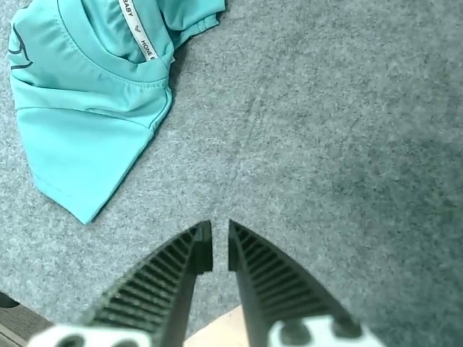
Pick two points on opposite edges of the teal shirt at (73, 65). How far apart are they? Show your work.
Real size ≈ 14.2 cm
Opposite edges: (11, 30), (164, 117)
Apparent size = √((164 - 11)² + (117 - 30)²) = 176 px
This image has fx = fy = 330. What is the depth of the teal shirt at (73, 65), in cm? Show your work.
Depth = focal length · real size / apparent size = 330 · 14.2 / 176 = 26.6 cm
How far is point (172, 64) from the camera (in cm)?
29.6
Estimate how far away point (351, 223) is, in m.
0.243
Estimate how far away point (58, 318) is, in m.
0.289
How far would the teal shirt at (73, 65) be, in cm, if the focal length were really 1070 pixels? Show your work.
Depth = focal length · real size / apparent size = 1070 · 14.2 / 176 = 86.3 cm
